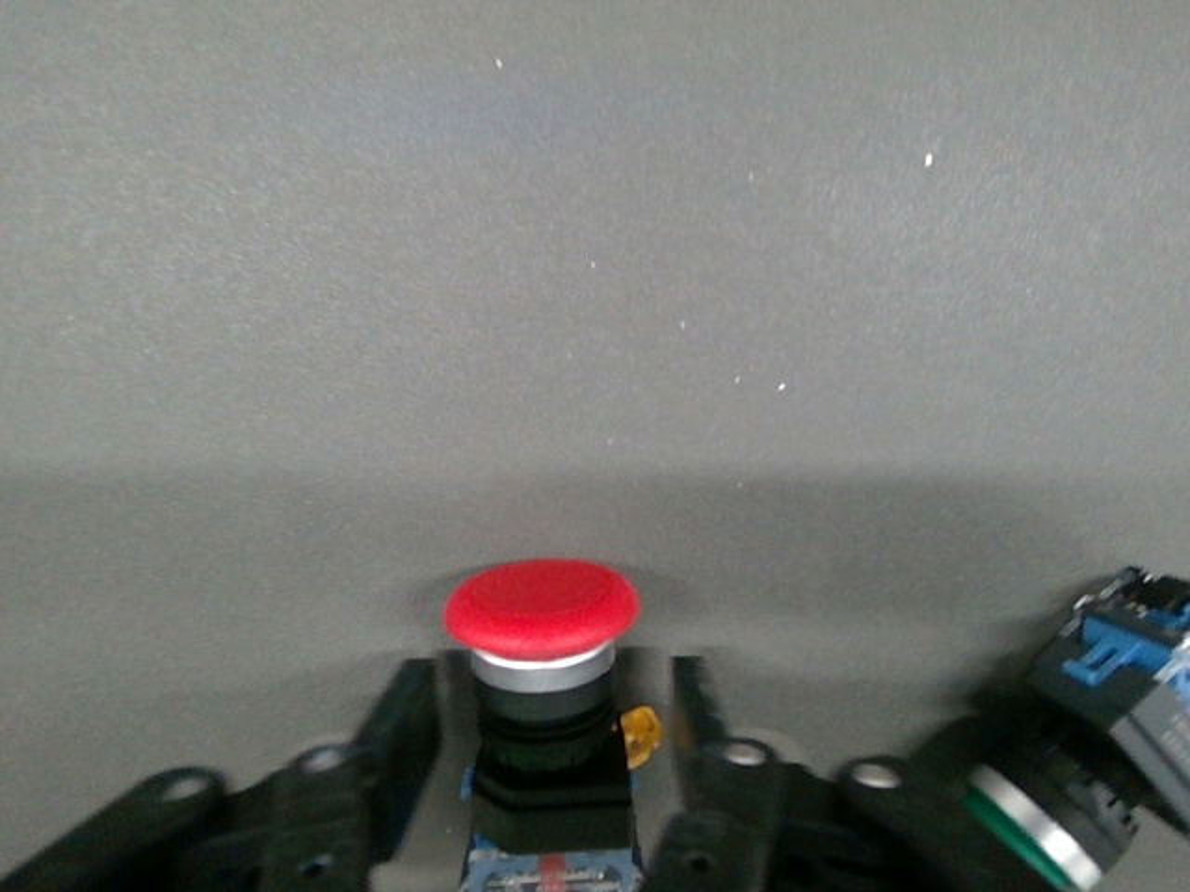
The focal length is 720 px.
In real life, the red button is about 1.5 inches long.
